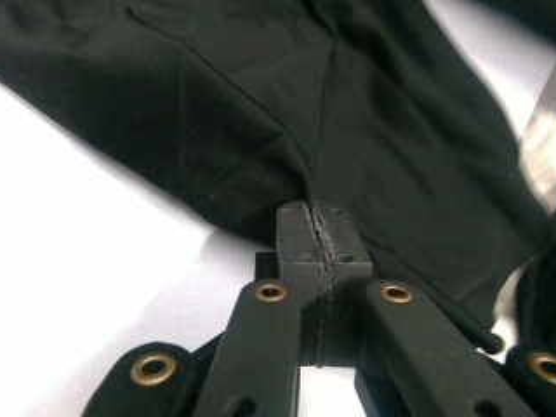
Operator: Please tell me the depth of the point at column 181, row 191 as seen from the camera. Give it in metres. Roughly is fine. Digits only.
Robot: 0.11
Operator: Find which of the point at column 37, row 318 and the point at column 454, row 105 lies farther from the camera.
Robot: point at column 454, row 105
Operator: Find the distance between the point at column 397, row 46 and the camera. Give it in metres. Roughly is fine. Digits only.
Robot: 0.16
